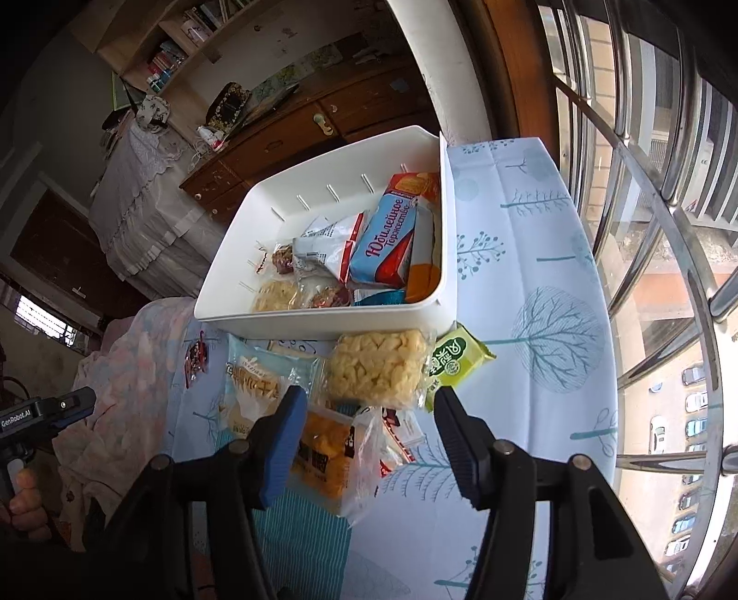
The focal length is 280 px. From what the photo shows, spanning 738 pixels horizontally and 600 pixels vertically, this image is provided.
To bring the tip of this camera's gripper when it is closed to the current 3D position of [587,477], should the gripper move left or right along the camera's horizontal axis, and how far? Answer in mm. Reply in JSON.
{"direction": "right", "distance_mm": 62}

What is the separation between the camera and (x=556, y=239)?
238mm

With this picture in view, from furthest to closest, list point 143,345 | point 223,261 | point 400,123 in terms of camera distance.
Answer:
1. point 143,345
2. point 400,123
3. point 223,261

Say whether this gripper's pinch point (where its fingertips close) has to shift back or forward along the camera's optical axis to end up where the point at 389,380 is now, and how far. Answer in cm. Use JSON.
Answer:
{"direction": "forward", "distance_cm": 8.1}

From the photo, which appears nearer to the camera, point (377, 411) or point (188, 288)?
point (377, 411)

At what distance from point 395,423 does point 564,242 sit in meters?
0.245

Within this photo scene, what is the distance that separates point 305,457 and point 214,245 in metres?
1.475

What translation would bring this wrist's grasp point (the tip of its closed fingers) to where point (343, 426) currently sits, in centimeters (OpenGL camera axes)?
(-2.1, -4.5, -7.0)

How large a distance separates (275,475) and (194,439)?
40.3cm

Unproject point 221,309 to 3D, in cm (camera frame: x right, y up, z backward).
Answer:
(-20.7, 1.2, -35.5)

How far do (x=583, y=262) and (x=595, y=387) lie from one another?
0.404 feet

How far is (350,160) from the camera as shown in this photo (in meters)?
0.342

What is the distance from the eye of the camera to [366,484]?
0.608ft

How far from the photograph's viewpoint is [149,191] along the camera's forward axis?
100.1cm

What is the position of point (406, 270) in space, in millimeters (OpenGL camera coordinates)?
(35, 46, -270)

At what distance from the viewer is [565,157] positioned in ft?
1.379

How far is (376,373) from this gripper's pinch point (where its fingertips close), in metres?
0.092

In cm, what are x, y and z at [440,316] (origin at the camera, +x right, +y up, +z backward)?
(5.3, 0.1, -21.0)

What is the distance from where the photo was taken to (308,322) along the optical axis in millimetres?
245

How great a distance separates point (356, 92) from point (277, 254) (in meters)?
0.630

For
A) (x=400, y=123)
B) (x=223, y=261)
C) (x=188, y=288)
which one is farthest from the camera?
(x=188, y=288)

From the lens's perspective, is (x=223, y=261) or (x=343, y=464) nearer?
(x=343, y=464)

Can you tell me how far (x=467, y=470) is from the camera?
0.237 feet

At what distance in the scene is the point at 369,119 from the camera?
719 millimetres

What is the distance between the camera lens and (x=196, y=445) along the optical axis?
344mm

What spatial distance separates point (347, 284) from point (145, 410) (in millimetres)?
858

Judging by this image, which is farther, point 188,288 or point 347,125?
point 188,288
